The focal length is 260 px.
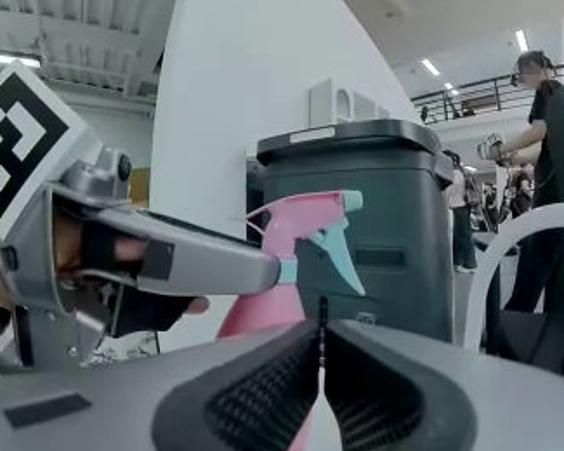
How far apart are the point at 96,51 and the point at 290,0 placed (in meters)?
2.297

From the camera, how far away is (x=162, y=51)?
216.1 centimetres

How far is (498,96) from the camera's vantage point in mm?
3881

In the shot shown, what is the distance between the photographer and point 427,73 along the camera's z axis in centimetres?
508.5

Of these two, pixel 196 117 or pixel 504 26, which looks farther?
pixel 504 26

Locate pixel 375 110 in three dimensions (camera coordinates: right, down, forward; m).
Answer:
(0.889, -1.107, 2.241)

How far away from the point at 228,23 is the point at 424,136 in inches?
27.06

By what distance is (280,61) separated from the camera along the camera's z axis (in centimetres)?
173.9

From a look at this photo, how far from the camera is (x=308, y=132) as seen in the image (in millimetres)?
598

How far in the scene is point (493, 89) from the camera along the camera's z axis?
4031 millimetres

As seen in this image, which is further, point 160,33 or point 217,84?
point 160,33

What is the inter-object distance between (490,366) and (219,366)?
0.270ft

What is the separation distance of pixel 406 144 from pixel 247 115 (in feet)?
1.595

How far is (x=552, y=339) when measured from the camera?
1.042 ft

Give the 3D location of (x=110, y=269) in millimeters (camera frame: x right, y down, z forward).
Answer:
(-86, 24, 125)

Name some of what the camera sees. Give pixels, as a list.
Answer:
- bottle (295, 228)

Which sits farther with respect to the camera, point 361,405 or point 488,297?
point 488,297

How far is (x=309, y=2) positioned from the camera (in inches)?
75.22
